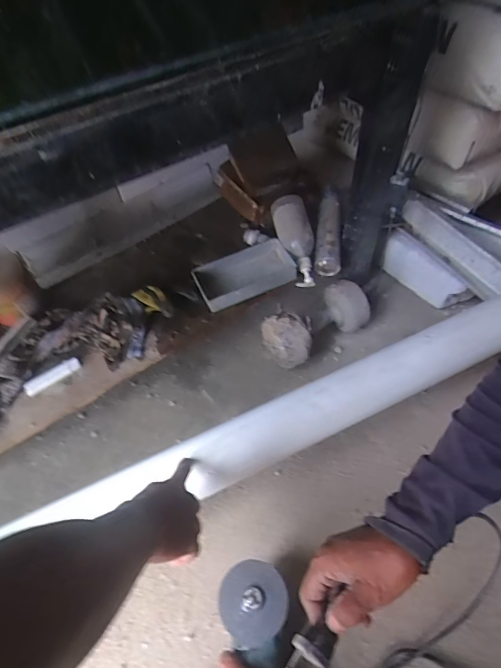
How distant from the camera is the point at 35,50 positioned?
0.340 meters

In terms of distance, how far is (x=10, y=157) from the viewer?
0.380 m

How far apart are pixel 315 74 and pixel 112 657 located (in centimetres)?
85.8

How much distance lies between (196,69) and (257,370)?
1.894ft

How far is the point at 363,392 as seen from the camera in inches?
24.47

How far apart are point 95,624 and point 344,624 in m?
0.218

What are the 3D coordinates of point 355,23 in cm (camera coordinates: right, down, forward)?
(12.8, -38.1, 48.4)

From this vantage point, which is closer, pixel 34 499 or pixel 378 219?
pixel 34 499

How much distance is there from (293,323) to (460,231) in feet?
1.286

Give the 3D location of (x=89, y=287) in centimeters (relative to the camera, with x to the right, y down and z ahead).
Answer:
(-37.9, -10.9, 93.4)

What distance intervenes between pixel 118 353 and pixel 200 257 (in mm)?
308

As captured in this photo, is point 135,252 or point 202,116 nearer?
point 202,116

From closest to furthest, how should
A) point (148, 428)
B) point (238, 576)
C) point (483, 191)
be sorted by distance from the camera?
point (238, 576) → point (148, 428) → point (483, 191)

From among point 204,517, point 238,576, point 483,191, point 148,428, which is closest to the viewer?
point 238,576

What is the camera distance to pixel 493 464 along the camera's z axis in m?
0.356

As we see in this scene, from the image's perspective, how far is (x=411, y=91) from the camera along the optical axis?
61.3 centimetres

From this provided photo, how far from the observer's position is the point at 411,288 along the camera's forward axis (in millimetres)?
926

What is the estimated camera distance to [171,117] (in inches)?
17.39

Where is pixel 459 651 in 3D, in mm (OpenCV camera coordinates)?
(288, 438, 546)

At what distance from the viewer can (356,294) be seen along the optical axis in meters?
0.843

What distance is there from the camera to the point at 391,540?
1.164 ft

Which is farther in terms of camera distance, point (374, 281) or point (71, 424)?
point (374, 281)

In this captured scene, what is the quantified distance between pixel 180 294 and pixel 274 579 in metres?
0.549
